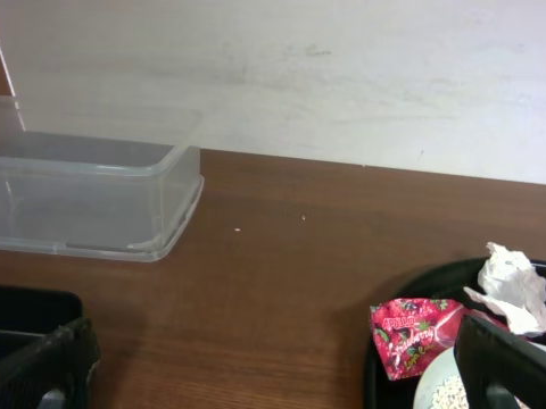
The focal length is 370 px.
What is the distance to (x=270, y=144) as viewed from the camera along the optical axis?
2.099ft

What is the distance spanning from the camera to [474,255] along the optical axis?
422mm

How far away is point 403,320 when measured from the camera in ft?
0.97

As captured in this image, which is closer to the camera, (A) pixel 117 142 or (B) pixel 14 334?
(B) pixel 14 334

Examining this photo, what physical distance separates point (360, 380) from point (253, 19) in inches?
19.63

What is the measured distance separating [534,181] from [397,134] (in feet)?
0.79

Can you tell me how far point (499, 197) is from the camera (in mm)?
552

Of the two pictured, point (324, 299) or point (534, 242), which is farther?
point (534, 242)

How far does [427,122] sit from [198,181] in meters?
0.37

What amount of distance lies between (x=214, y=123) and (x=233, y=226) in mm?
253

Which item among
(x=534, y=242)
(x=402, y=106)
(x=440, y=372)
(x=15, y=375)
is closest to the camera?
(x=15, y=375)

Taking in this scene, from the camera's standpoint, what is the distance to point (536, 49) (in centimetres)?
50.8

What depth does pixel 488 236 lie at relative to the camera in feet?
1.50

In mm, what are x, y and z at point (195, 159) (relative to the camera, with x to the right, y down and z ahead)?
(-99, -57, 471)

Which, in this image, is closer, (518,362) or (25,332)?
(518,362)

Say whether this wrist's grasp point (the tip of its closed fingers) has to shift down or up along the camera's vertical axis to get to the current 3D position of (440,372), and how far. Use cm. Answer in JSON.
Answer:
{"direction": "down", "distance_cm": 8.6}

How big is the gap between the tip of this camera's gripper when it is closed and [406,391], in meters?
0.22

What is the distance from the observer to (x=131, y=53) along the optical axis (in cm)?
60.0

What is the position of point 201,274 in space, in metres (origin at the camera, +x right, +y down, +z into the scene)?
(-0.072, 0.071, 0.375)

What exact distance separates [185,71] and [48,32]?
0.768ft

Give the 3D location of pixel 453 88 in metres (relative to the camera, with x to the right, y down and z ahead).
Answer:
(0.272, -0.176, 0.549)

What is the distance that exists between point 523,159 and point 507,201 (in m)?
0.10

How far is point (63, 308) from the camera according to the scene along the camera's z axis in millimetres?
264

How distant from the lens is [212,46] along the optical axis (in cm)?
57.5

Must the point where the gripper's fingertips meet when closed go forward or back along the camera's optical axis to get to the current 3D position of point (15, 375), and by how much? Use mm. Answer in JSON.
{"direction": "back", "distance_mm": 28}

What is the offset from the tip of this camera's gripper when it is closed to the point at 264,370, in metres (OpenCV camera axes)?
(-0.007, 0.094, 0.187)

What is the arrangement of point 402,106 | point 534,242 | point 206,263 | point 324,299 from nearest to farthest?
point 324,299 < point 206,263 < point 534,242 < point 402,106
